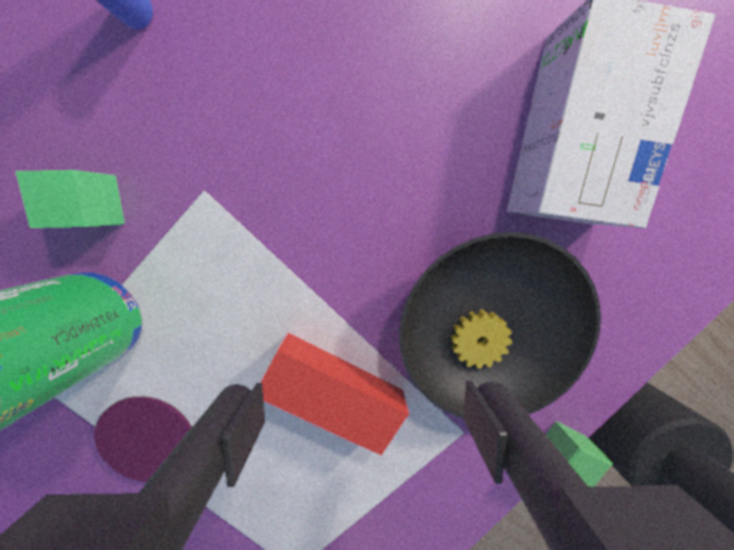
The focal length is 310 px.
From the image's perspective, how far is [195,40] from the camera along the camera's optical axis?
0.214 m

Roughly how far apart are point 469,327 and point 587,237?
0.388 ft

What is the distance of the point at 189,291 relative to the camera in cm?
25.0

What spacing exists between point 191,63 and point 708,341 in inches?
74.36

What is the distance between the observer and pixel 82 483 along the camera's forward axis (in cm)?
29.1

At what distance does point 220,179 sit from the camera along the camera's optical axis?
23.4 cm

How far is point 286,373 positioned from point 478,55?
267 millimetres

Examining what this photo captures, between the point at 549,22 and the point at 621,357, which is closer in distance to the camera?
the point at 549,22

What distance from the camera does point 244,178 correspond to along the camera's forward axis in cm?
23.4

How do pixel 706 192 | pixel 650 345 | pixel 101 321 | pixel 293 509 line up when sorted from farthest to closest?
pixel 293 509 > pixel 650 345 > pixel 706 192 > pixel 101 321

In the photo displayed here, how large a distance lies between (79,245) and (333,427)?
0.803 ft

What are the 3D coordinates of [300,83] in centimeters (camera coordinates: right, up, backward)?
(-4.8, 13.6, -22.1)

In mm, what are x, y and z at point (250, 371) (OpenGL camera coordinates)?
(-100, -83, -266)

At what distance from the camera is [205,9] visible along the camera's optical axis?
21.0 cm

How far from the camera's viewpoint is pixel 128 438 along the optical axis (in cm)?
27.4

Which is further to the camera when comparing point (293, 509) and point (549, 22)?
point (293, 509)

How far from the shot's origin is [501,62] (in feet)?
0.719

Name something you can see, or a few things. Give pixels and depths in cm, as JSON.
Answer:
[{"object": "gear", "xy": [482, 348], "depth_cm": 25.1}, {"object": "can", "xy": [60, 337], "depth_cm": 18.4}, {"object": "box", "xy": [607, 111], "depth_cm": 18.4}, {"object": "cube", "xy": [69, 198], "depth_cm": 20.1}, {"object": "bowl", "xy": [519, 297], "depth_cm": 25.3}, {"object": "coaster", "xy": [139, 434], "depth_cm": 27.3}]
